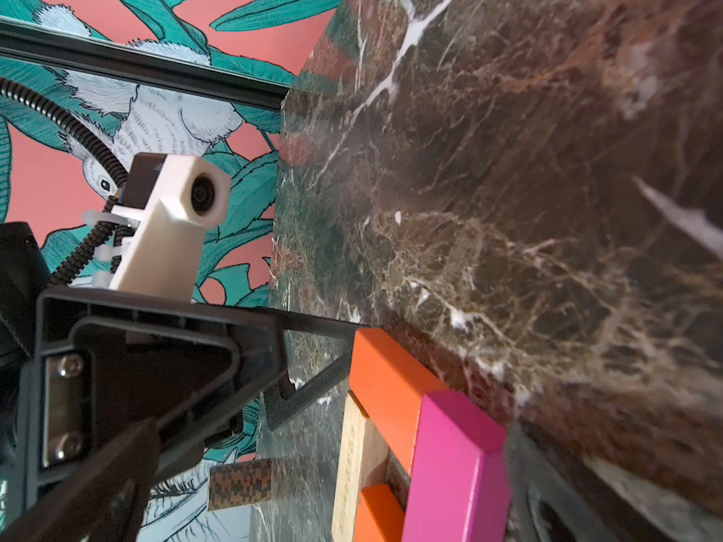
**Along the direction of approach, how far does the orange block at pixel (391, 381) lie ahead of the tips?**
4.2 cm

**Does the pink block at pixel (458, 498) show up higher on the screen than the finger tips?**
no

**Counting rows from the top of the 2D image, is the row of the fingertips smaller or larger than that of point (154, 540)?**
smaller

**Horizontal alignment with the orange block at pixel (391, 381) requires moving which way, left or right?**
right

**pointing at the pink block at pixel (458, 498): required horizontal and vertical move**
right by 3.7 cm, down by 2.2 cm

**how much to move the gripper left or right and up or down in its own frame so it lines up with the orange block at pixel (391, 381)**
right by 2.5 cm, down by 2.6 cm

